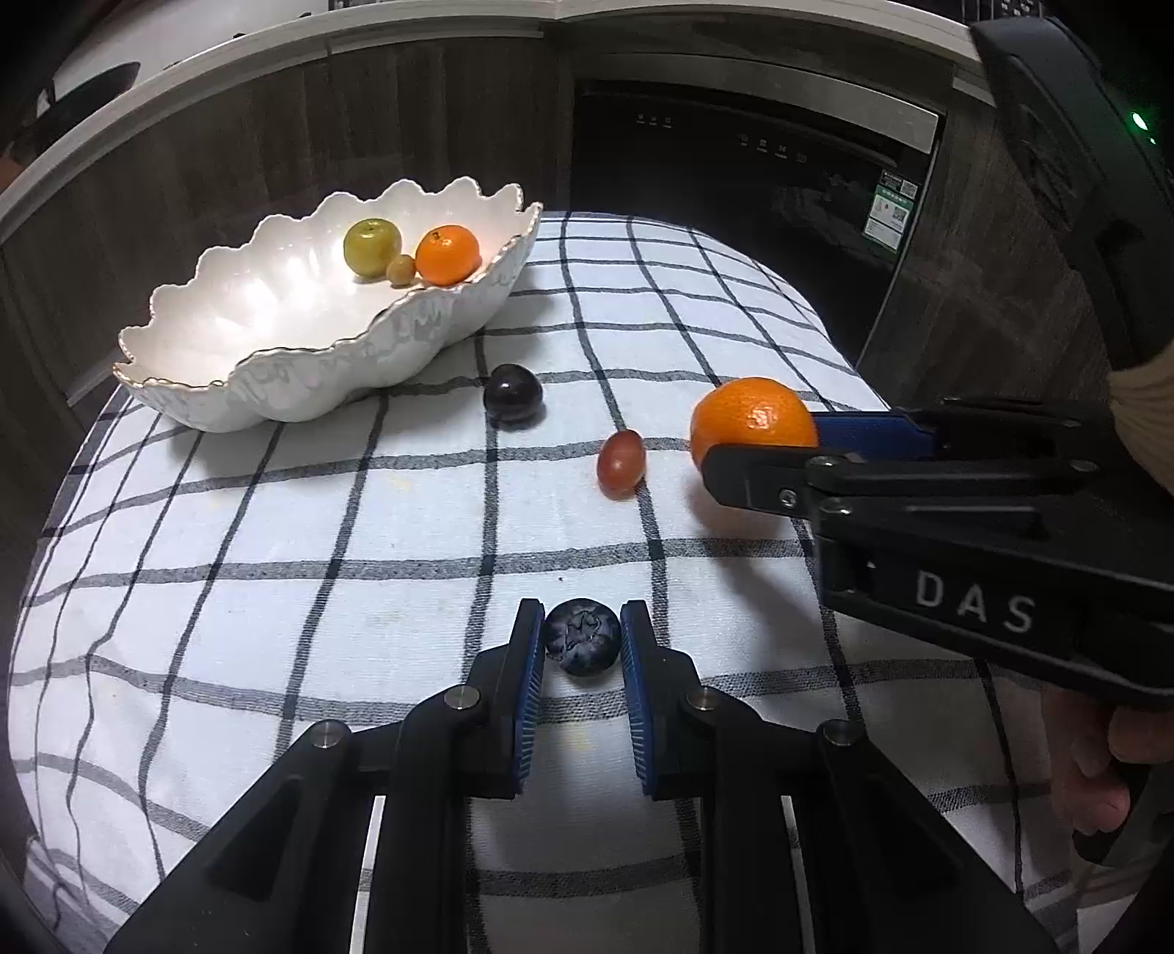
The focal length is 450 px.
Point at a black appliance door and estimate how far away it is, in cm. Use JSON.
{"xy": [749, 162], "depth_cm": 41.1}
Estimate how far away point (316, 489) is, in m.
0.175
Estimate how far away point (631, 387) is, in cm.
22.0
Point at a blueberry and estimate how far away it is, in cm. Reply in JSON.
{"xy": [582, 637], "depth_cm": 11.2}
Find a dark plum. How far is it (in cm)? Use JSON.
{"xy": [512, 395], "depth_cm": 19.0}
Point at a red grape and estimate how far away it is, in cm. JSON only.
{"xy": [621, 463], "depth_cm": 17.1}
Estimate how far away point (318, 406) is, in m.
0.170
